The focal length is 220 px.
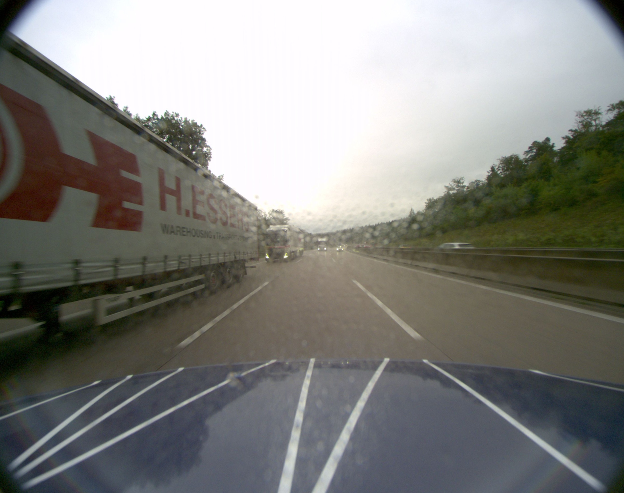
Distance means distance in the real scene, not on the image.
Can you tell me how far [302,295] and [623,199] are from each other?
137 ft

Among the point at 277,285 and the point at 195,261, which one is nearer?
the point at 195,261

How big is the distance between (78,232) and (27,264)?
28.0 inches

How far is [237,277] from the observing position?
31.1 ft

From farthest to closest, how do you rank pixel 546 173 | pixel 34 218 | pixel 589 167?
pixel 546 173, pixel 589 167, pixel 34 218

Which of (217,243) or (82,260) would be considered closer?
(82,260)

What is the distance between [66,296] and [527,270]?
11.0m

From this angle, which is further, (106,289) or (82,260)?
(106,289)

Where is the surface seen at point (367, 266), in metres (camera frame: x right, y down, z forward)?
(4.03, 1.33, 16.46)

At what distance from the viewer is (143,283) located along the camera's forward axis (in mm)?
4298

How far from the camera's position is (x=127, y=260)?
3860mm

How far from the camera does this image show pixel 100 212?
11.2 feet

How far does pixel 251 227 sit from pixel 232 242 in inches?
113

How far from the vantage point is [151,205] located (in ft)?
14.9

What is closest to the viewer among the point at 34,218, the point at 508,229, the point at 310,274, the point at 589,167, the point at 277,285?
the point at 34,218

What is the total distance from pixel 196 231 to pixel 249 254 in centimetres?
499

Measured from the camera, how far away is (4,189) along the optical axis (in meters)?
2.37

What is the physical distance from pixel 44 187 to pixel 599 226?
42.4 metres

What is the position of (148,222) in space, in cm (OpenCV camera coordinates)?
(-331, -53, 441)

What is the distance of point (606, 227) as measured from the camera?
79.7ft

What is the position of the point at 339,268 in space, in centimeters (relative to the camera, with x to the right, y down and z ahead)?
(188, 140, 1577)

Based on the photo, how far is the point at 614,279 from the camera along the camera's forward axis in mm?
5016

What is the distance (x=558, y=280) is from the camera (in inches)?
243
